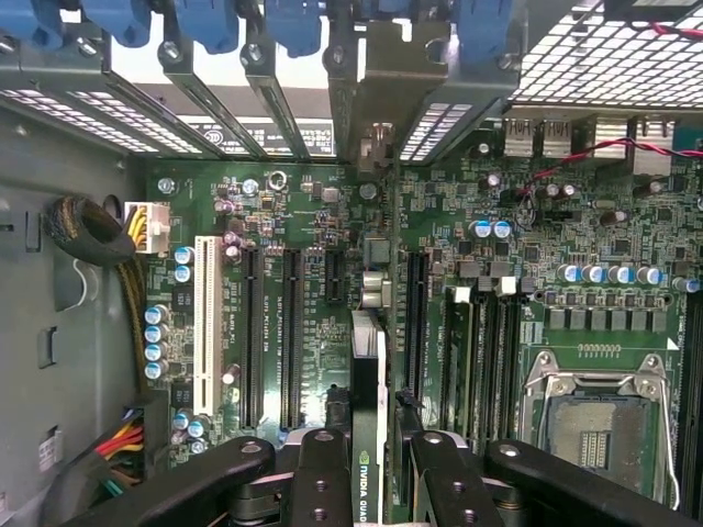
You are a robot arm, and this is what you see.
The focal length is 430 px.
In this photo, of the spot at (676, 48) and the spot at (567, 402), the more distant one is the spot at (567, 402).
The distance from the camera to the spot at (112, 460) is 0.180 metres.
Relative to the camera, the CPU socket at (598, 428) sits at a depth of 0.220 metres.
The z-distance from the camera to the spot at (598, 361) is 0.219 metres.
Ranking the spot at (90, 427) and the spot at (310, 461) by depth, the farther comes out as the spot at (90, 427).
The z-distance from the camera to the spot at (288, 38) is 0.098 metres.
